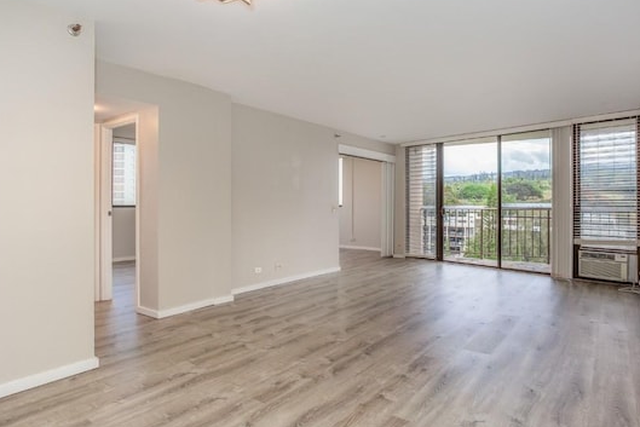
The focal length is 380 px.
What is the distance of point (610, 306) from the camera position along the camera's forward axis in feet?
13.3

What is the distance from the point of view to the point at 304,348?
299cm

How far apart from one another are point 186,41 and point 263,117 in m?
2.15

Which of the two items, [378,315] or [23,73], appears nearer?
[23,73]

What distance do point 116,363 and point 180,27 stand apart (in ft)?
8.06

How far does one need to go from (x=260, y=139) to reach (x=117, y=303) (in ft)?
8.52

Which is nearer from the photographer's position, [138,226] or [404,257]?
[138,226]

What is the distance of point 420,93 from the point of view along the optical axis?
4.24 meters

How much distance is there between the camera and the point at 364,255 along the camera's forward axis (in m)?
8.15

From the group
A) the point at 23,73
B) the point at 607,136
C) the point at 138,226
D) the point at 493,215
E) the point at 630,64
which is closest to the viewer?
the point at 23,73

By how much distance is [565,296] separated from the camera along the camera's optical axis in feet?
14.7

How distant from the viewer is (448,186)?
7.17 m

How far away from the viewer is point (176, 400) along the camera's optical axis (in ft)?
7.37

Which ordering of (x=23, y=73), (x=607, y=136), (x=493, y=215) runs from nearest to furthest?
(x=23, y=73) → (x=607, y=136) → (x=493, y=215)

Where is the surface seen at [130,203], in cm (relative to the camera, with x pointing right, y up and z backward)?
(-360, 19, -740)

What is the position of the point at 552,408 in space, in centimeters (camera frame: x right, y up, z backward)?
(128, -107, -205)

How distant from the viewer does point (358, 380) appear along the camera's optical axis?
2450mm

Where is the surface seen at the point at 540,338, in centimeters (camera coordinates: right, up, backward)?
(185, -105, -312)

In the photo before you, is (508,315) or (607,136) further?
(607,136)

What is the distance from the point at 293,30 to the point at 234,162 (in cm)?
231

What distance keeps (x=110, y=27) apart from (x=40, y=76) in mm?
614

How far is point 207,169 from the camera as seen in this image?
4223 millimetres

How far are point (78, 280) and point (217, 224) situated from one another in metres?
1.74
